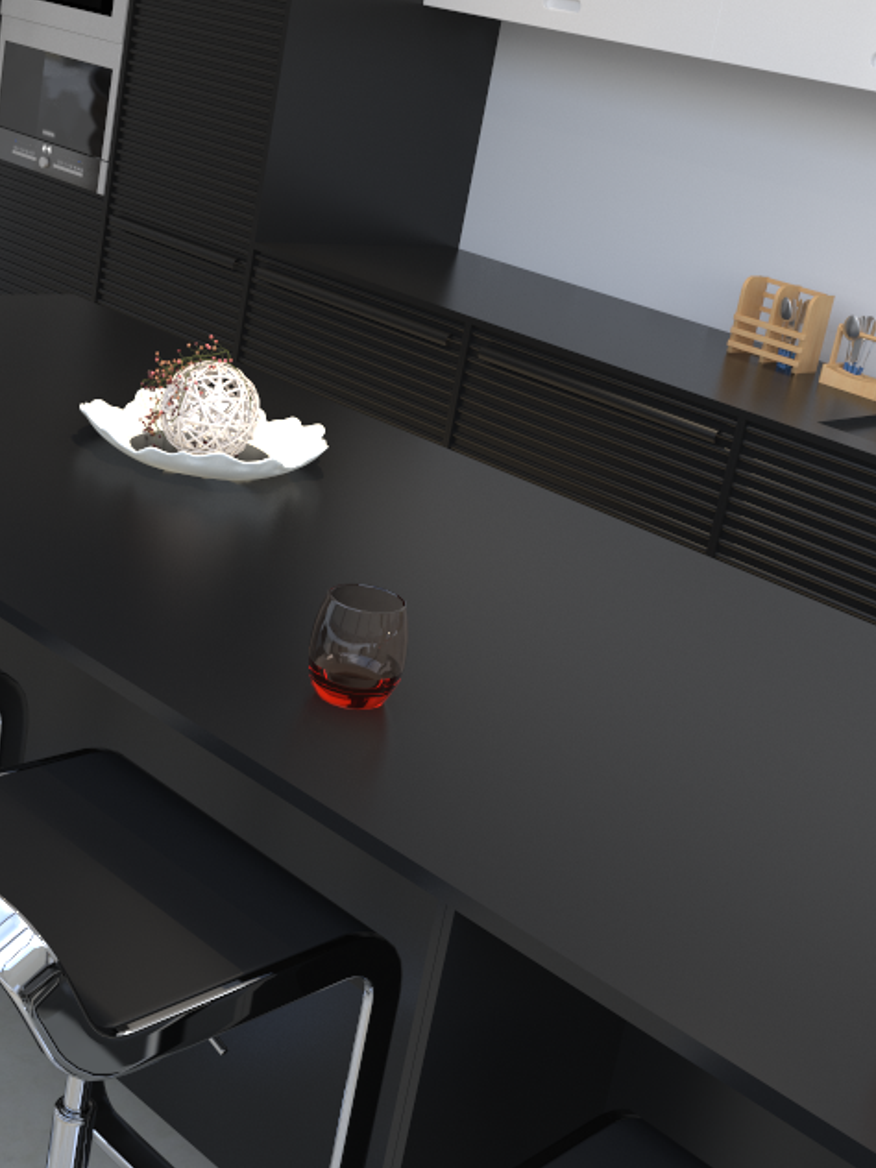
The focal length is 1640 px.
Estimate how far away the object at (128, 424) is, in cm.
233.6
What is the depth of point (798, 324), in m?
3.90
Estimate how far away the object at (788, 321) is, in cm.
388.9
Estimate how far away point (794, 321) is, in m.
3.88
